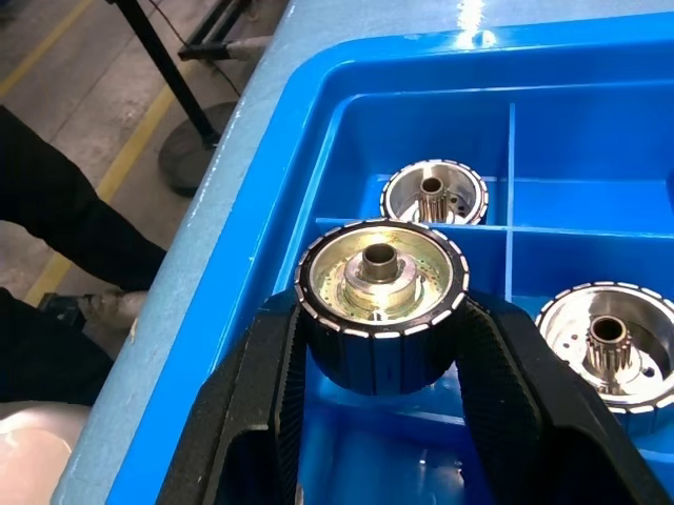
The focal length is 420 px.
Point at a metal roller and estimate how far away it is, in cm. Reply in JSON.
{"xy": [382, 283], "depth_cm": 8.3}
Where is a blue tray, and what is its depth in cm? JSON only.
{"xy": [558, 110], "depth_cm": 14.5}
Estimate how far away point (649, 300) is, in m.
0.120
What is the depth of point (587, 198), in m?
0.161
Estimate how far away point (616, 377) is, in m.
0.117
